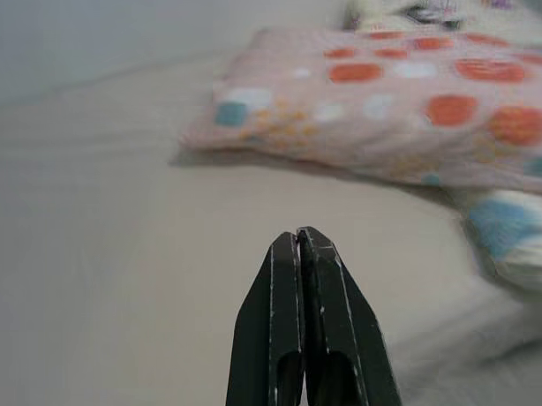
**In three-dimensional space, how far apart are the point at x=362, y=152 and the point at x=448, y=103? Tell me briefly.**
roughly 0.130 metres

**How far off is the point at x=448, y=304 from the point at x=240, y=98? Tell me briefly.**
About 0.402 metres apart.

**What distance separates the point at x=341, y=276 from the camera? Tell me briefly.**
Close to 0.079 metres.

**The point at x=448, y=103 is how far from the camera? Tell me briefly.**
Depth: 0.490 metres.

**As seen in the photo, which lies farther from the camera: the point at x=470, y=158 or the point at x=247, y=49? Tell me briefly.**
It would be the point at x=247, y=49.

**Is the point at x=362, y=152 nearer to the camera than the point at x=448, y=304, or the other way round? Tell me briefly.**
The point at x=448, y=304 is closer.

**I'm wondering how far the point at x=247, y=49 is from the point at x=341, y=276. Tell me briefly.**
Around 0.697 metres.

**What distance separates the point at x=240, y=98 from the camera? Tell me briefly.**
I'd say 0.546 metres.

